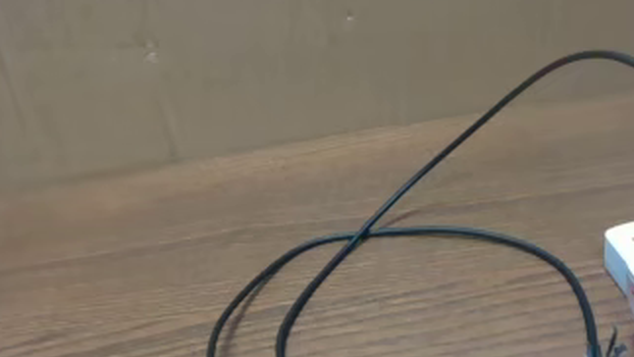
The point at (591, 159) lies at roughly 51.3 cm from the camera.
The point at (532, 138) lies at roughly 56.1 cm from the camera.
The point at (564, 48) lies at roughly 60.6 cm from the camera.
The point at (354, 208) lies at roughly 51.0 cm from the camera.
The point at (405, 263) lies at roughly 43.6 cm from the camera.
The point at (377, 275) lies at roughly 43.0 cm from the camera.
